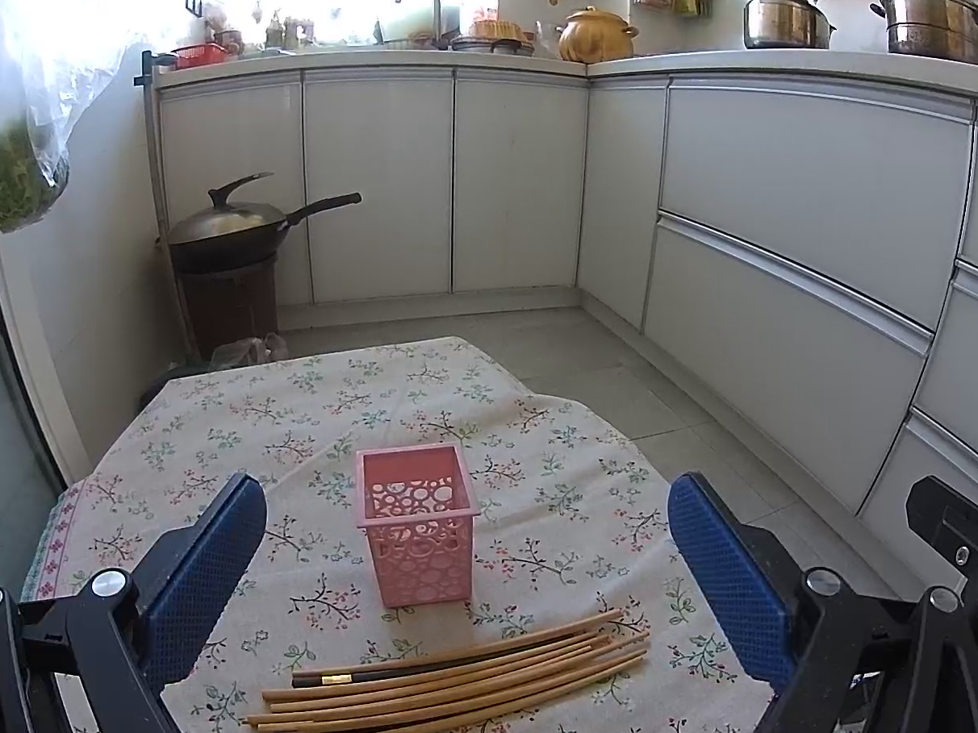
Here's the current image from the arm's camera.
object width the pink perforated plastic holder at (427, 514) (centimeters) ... 6.9
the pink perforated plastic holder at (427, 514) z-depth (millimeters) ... 292
